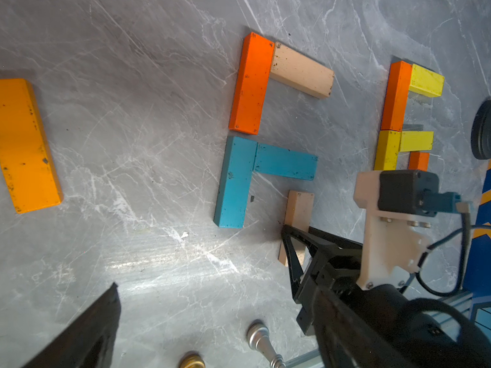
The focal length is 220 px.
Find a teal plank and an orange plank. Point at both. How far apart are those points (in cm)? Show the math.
Teal plank: pixel (237, 169), depth: about 22.4 cm
Orange plank: pixel (258, 47), depth: about 21.5 cm
Offset in the image plane: about 11.5 cm
Depth offset = 22.4 - 21.5 = 0.9 cm
Total distance = sqrt(offset in the image plane^2 + depth offset^2) = sqrt(11.5^2 + 0.9^2) = 11.5 cm
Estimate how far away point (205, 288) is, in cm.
24.5
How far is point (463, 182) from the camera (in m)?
0.455
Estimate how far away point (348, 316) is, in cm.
7.5
